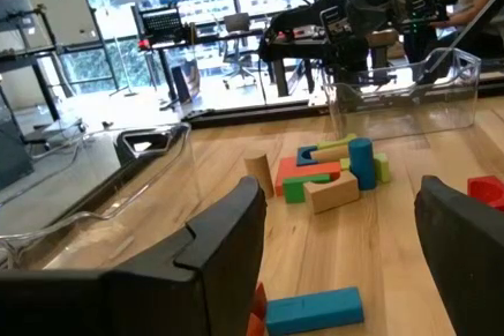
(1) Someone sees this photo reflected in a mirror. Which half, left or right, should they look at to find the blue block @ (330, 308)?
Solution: left
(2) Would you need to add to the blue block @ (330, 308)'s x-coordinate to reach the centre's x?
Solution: no
